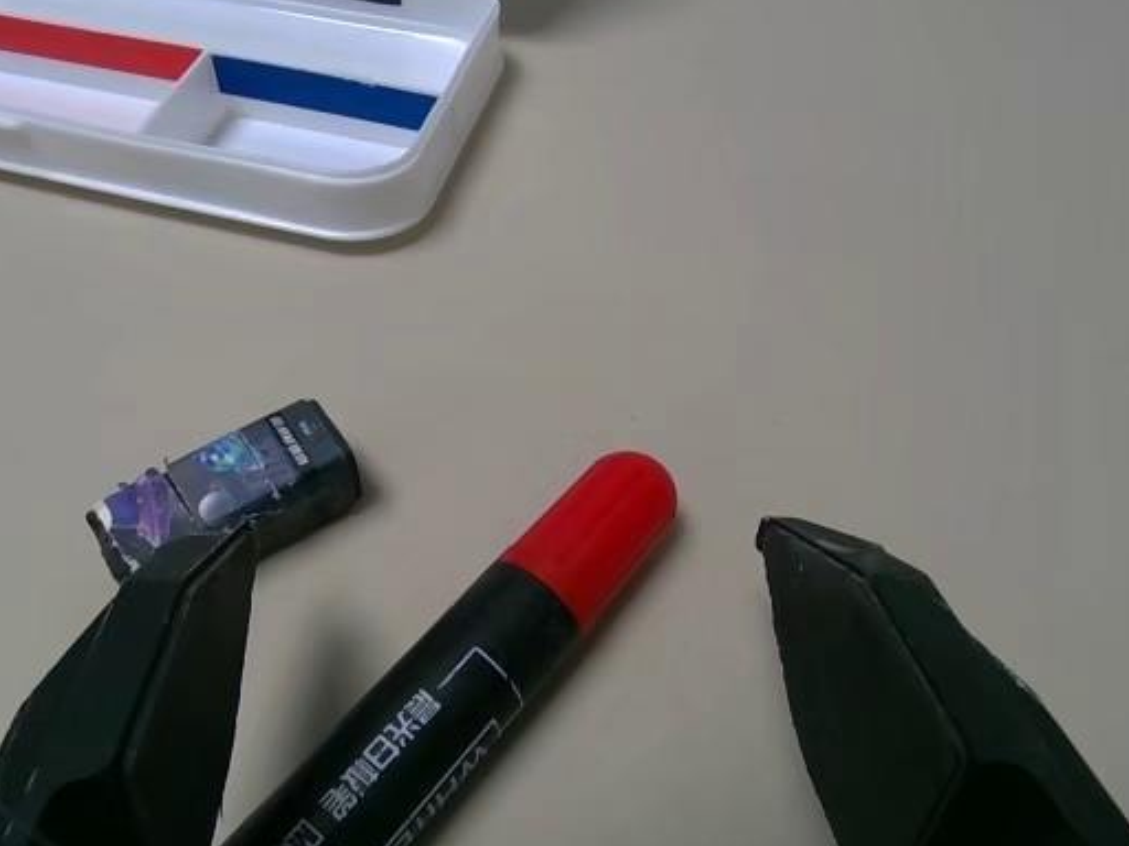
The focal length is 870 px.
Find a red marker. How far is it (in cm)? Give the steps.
Location: (455, 686)
Opposite edges: (358, 705), (456, 797)
Apparent span = sqrt((456 - 358)^2 + (797 - 705)^2) = 134 px
Physical span ≈ 1.8 cm
Depth = focal length * physical span / apparent span = 870 * 1.8 / 134 = 11.7 cm
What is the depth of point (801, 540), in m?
0.110
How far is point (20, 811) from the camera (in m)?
0.067
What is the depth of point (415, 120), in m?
0.201
